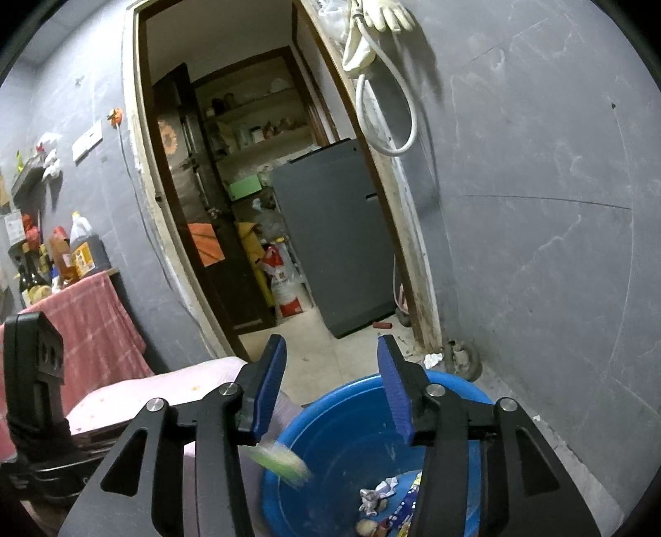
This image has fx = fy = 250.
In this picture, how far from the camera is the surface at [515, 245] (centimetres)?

It's roughly 44.9 centimetres from the lens.

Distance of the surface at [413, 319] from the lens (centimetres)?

Looks like 95.4 centimetres.

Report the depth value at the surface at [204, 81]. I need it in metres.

1.507 metres or so.

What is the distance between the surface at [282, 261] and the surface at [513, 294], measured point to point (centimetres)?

~138.5 centimetres

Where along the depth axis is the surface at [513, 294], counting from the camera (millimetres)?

I'd estimate 506 millimetres.

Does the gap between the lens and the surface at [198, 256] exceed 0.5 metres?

yep

